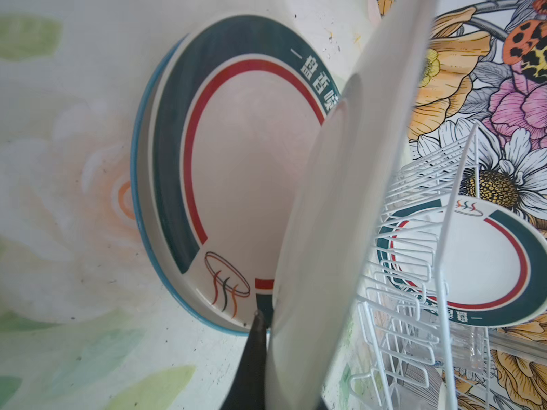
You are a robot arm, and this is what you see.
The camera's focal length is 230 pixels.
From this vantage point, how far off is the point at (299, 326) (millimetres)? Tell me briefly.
The camera sees the point at (299, 326) at a depth of 64 mm.

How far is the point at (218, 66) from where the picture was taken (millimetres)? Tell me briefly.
Measured from the camera, the point at (218, 66) is 131 mm away.

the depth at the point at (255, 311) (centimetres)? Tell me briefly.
The camera sees the point at (255, 311) at a depth of 14.7 cm.

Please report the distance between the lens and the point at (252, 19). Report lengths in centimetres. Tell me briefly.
In camera coordinates, the point at (252, 19) has a depth of 14.3 cm.

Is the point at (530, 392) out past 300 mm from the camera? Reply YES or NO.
YES

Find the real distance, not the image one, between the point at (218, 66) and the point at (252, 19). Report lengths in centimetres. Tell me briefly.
The estimated distance from the point at (252, 19) to the point at (218, 66) is 4.1 cm.

